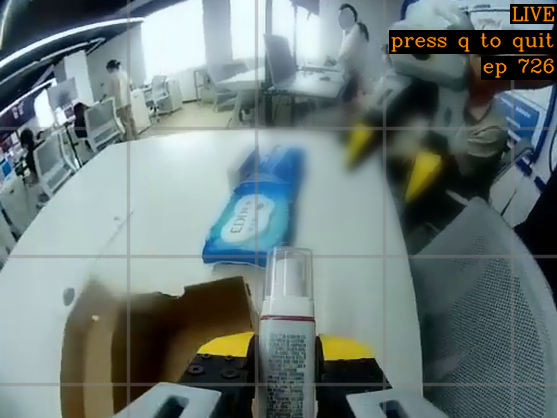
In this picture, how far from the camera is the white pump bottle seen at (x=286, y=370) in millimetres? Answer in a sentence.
It's about 82mm away.
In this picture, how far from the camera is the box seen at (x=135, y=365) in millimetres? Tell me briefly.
Somewhere near 172mm.
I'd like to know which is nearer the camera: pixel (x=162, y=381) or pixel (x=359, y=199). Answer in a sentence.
The closer one is pixel (x=162, y=381).
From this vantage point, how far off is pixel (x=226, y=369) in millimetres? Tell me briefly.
Maybe 68mm.
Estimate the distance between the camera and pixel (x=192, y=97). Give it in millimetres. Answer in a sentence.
It's 3847mm away.
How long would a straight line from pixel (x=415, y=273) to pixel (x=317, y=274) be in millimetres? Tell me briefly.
Roughly 162mm in a straight line.
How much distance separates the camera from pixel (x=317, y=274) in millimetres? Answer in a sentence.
The camera is 314mm from pixel (x=317, y=274).
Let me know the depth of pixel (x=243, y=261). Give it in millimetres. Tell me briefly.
Depth: 297mm.
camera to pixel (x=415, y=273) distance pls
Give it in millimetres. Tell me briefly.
Depth: 307mm.
